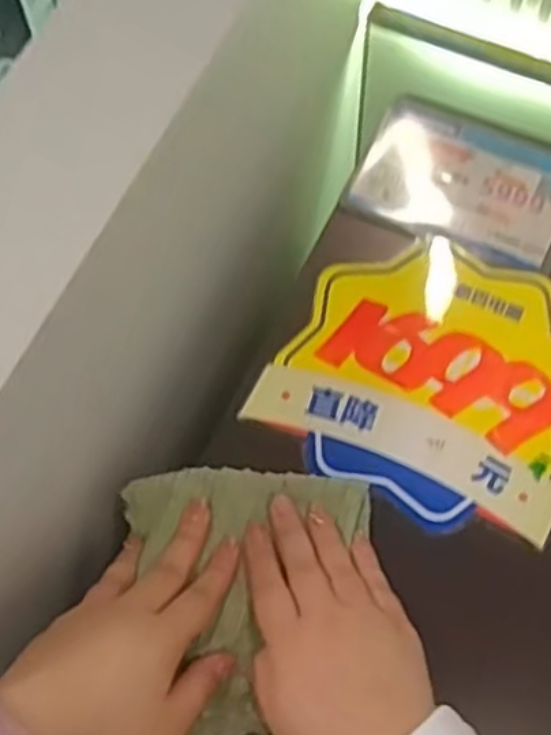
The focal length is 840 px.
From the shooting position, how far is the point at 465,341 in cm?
55.1

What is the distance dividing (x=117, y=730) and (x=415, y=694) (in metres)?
0.143

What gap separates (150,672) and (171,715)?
0.024 metres

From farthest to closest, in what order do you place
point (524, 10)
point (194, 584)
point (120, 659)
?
point (524, 10) > point (194, 584) > point (120, 659)

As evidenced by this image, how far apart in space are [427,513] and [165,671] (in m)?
0.183

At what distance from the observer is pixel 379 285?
57.4cm

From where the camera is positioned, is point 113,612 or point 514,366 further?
point 514,366

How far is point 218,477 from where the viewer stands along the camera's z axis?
0.502 metres

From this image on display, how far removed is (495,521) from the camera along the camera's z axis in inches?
19.34

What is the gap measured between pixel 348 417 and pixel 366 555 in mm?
97

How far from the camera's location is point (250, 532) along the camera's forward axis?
48.3 centimetres

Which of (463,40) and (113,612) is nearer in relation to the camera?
(113,612)

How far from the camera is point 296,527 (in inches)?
19.03

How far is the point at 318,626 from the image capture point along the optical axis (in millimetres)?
418

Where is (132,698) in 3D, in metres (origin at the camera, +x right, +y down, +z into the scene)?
(-0.069, 0.160, 0.385)

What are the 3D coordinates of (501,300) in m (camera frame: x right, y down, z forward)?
(0.150, -0.041, 0.563)

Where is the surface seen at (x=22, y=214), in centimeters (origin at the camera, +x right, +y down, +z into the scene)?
(-12.9, -7.4, 46.6)

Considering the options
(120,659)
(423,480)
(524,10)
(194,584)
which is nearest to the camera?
(120,659)

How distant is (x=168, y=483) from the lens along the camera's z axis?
504 millimetres

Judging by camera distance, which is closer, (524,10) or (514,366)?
(514,366)

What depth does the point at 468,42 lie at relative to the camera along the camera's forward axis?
28.68 inches

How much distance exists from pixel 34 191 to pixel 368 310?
0.215 meters

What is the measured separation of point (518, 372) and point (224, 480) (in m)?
0.201
